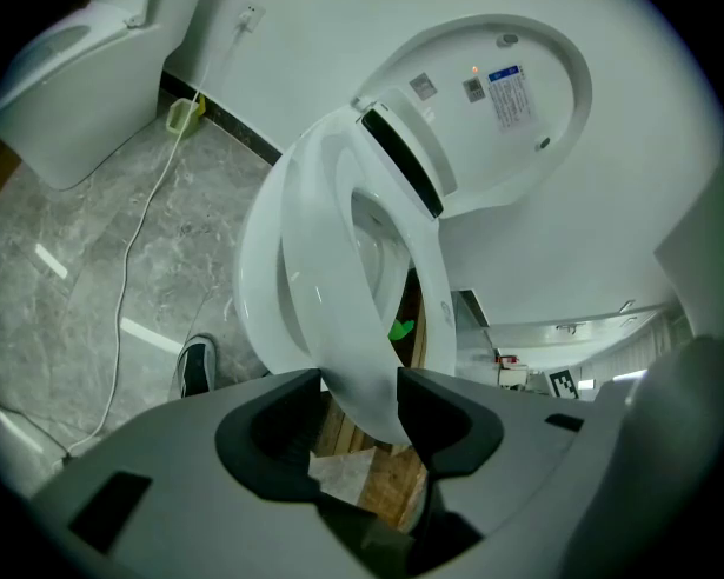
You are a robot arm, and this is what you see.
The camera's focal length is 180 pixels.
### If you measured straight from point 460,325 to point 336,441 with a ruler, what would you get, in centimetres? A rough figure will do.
105 centimetres.

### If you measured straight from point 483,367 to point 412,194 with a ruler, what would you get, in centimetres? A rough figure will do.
238 centimetres.

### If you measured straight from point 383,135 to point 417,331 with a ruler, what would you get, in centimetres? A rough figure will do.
82 centimetres.

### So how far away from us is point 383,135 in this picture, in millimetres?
277 millimetres.

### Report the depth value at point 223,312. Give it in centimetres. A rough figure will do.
47 centimetres.

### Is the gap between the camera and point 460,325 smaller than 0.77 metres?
No.

